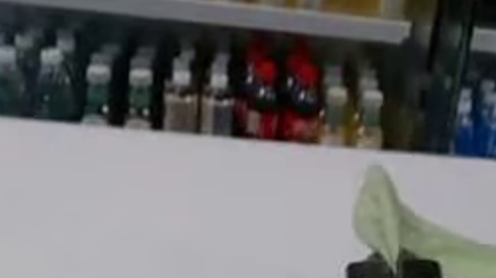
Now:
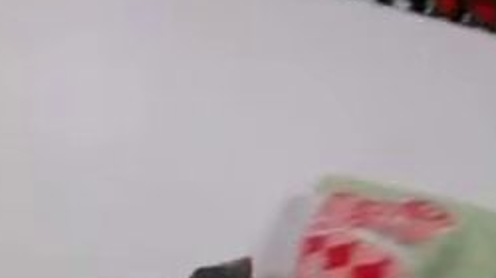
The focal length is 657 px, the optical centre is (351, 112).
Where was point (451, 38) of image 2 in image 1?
[225, 158]
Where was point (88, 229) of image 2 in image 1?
out of view
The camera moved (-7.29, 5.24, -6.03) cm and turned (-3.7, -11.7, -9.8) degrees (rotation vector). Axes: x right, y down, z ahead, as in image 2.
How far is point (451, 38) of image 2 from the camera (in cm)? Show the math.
In image 1: (225, 158)
Lens distortion: small
Corrected for the turn = (225, 158) rotated by (3.7, 11.7, 9.8) degrees = (358, 105)
Parallax in x = 358 - 451 = -93 px
Pixels from centre = 358 - 351 = 7 px
Depth = (focal length × move right - pixels from centre × move ahead) / parallax = (657 × (-7.29) - 7 × (-6.03)) / (-93) = (-4789.53 - (-42.21)) / (-93) = -4747.32 / (-93) = 51.0 cm
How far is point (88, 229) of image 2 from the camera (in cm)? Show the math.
In image 1: out of view, so can't triangulate
Depth ≈ 26.1 cm
